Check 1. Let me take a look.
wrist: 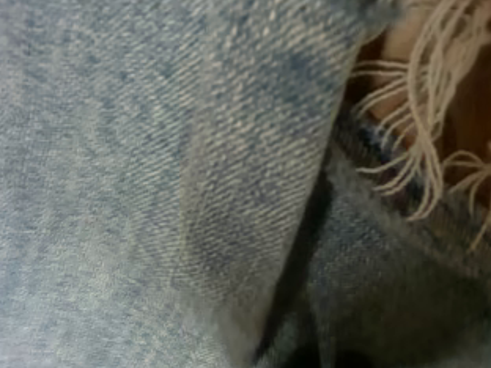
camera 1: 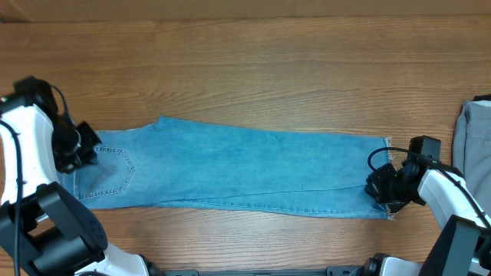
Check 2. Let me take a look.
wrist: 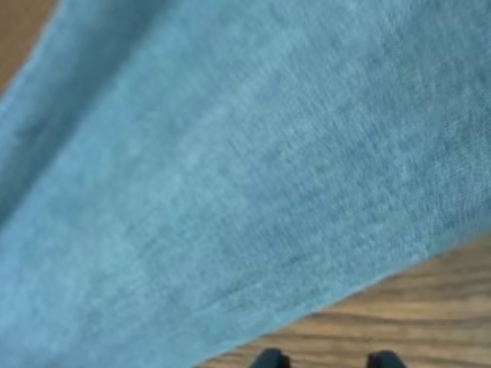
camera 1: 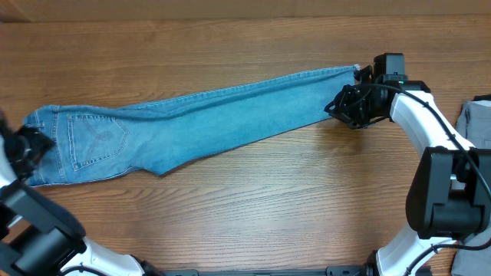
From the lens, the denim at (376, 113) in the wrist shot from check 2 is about 149 millimeters away.
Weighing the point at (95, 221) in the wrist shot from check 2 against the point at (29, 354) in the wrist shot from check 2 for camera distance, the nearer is the point at (95, 221) in the wrist shot from check 2.
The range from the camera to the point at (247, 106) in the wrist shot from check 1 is 79 millimeters.
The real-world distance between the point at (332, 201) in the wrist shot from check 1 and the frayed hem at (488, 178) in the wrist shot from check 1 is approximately 24 millimeters.
